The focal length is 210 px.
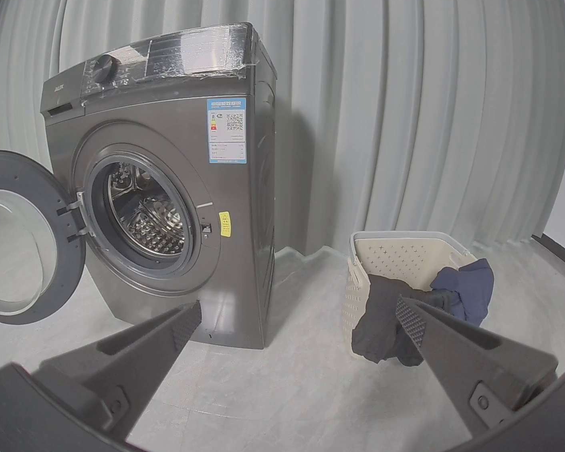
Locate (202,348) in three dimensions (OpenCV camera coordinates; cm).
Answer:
(-26.8, 41.5, 63.7)

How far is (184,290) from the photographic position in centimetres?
51.8

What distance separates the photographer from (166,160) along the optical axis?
0.359 metres

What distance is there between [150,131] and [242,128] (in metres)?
0.185

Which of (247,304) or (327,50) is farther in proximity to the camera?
(327,50)

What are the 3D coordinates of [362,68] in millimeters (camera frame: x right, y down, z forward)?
(325, -635, 668)

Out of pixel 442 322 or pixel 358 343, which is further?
pixel 358 343

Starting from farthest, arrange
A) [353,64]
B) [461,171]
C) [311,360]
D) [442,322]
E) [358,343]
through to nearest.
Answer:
[461,171], [353,64], [311,360], [358,343], [442,322]

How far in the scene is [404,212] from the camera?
1.008 meters

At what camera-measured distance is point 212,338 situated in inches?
24.18

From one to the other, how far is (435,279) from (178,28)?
4.177 ft

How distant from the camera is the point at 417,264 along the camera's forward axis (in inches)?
26.65

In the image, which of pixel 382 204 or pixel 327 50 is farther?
pixel 382 204

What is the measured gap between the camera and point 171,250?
60.5 centimetres

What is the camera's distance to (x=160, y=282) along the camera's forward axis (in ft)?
1.689

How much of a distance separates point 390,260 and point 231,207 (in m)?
0.576

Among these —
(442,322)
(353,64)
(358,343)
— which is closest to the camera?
(442,322)

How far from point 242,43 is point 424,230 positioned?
120.9 cm

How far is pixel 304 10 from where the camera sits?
1.873ft

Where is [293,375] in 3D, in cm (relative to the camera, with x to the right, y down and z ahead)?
(2.7, 45.7, 56.9)

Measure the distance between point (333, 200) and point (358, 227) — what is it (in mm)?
180

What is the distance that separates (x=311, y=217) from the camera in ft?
3.175

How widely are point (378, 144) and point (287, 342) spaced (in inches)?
34.08
